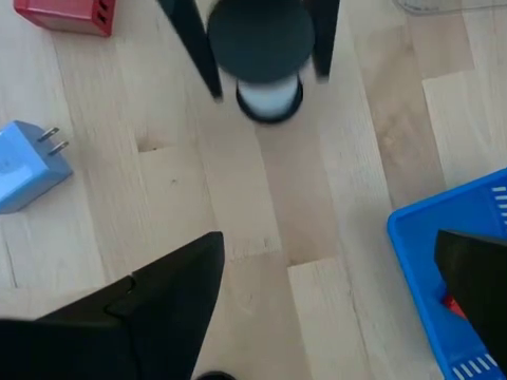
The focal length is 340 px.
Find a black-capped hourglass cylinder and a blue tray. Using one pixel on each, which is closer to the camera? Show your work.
Black-capped hourglass cylinder: pixel (259, 30), depth ~ 14.7 cm
Blue tray: pixel (506, 206), depth ~ 26.6 cm
Comparison: 14.7 < 26.6
Answer: black-capped hourglass cylinder
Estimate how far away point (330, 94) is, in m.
0.277
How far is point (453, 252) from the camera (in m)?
0.097
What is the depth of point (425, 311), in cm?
22.0
